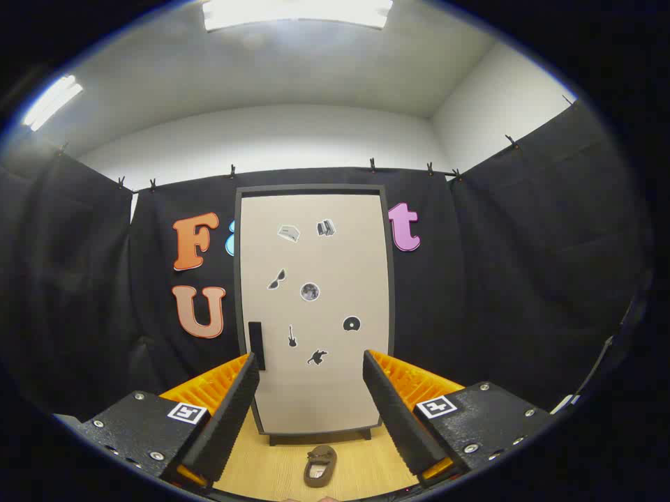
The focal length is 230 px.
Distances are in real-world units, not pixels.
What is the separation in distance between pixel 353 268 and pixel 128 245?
47.70 inches

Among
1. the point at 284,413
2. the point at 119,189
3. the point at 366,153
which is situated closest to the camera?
the point at 284,413

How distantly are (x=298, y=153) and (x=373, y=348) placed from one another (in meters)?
1.666

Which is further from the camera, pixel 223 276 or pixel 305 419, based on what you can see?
pixel 223 276

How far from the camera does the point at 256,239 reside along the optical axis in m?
0.496

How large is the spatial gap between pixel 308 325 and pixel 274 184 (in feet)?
2.871

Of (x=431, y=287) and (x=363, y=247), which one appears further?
(x=431, y=287)

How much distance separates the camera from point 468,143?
4.683 ft

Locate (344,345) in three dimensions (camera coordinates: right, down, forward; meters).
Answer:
(0.027, 0.248, 0.485)

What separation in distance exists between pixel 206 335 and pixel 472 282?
4.662 ft

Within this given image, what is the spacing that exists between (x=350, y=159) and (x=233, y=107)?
4.546 feet

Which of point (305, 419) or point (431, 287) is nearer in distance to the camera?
point (305, 419)

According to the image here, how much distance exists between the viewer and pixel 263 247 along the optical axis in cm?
49.5

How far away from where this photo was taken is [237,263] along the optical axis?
0.482 meters

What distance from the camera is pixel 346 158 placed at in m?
1.685

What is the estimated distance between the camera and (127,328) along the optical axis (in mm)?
720

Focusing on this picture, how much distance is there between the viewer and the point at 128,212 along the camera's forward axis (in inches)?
35.84

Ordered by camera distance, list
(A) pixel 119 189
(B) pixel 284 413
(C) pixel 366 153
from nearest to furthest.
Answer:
(B) pixel 284 413
(A) pixel 119 189
(C) pixel 366 153

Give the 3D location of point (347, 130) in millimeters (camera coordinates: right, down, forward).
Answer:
(148, -1221, 1752)

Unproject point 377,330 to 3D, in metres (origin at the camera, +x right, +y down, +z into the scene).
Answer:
(0.103, 0.210, 0.501)

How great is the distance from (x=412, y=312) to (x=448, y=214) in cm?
65.7

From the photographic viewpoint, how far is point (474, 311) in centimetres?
106.0

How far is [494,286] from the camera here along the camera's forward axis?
997 millimetres
